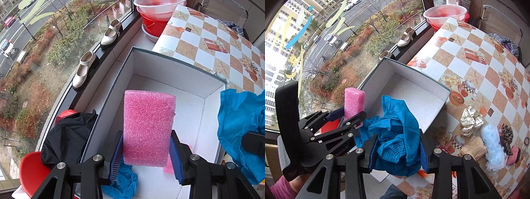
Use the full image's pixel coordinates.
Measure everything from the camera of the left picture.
How wide is the upright pink foam sponge at (149,126), so I know how far to open the claw?
[a] 42 mm [b] 62 mm
=> [a] 42 mm
Could you tell me how far apart the black garment at (67,132) and the upright pink foam sponge at (149,126) really are?
[a] 754 mm [b] 439 mm
=> [b] 439 mm
Which of the upright pink foam sponge at (149,126) or the open white box at (169,65) is the shorter distance from the camera?
[a] the open white box [b] the upright pink foam sponge
=> [b] the upright pink foam sponge
